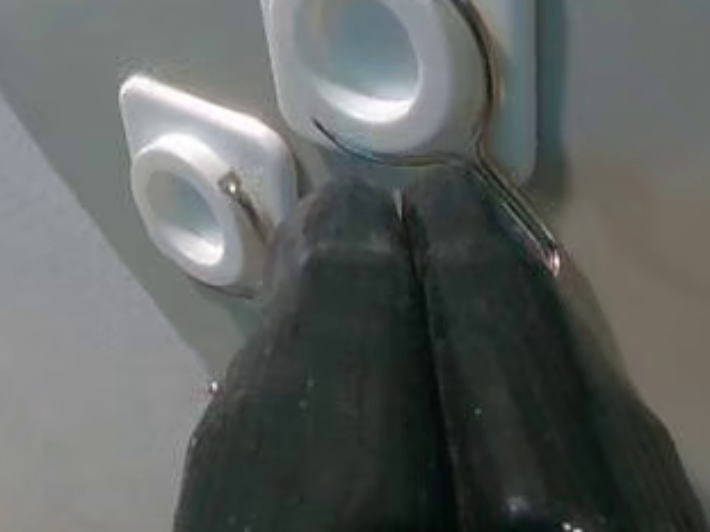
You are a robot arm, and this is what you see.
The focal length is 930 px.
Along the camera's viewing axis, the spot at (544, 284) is 7.4 cm out.
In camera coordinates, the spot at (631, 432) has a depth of 6.4 cm.
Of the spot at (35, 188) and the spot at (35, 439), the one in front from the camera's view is the spot at (35, 188).
